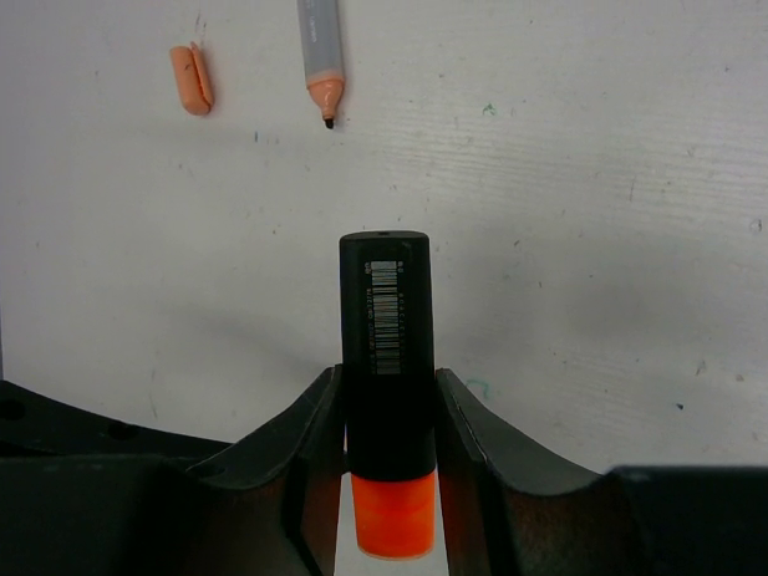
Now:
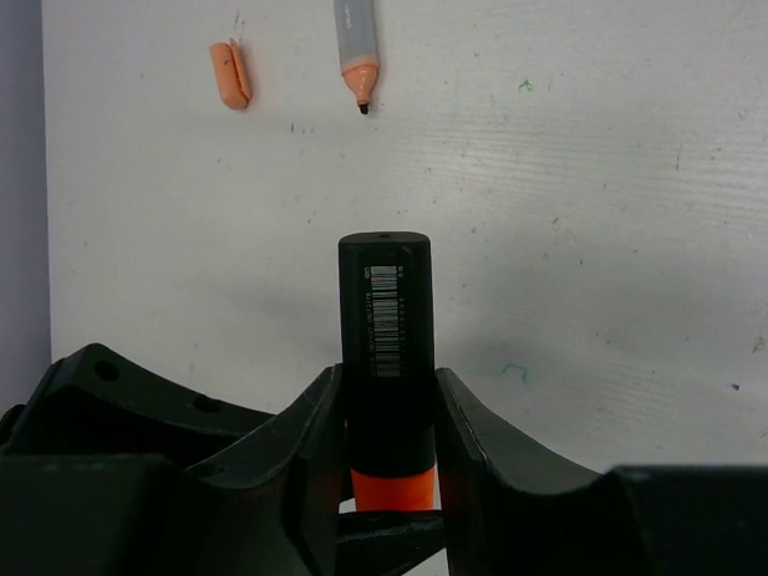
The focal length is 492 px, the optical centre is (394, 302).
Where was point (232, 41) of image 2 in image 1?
[193, 45]
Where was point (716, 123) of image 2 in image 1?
[667, 158]
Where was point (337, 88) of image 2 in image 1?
[302, 101]
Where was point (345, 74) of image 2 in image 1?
[310, 87]
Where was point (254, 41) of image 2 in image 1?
[216, 46]
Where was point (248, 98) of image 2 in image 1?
[210, 105]
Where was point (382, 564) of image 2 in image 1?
moved
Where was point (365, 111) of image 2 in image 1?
[330, 125]
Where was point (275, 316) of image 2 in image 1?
[240, 326]
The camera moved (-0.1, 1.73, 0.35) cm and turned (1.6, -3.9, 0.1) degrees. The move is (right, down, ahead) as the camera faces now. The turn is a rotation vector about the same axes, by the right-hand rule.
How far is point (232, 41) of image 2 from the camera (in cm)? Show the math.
Match in image 1: (193, 45)
Lens distortion: small
With the camera's turn undone = (193, 45) rotated by (-1.6, 3.9, -0.1) degrees = (233, 69)
Shift in y = 69 − 41 = 28 px
Pixels from centre = 69 − 302 = -233 px
Depth = (focal length × move down − pixels from centre × move ahead) ÷ shift = (492 × 1.73 − (-233) × 0.35) ÷ 28 = (851.16 − (-81.55)) ÷ 28 = 932.71 ÷ 28 = 33.3 cm
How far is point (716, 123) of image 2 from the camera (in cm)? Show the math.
Match in image 1: (667, 158)
Lens distortion: small
With the camera's turn undone = (667, 158) rotated by (-1.6, 3.9, -0.1) degrees = (710, 167)
Shift in y = 167 − 123 = 44 px
Pixels from centre = 167 − 302 = -135 px
Depth = (focal length × move down − pixels from centre × move ahead) ÷ shift = (492 × 1.73 − (-135) × 0.35) ÷ 44 = (851.16 − (-47.25)) ÷ 44 = 898.41 ÷ 44 = 20.4 cm
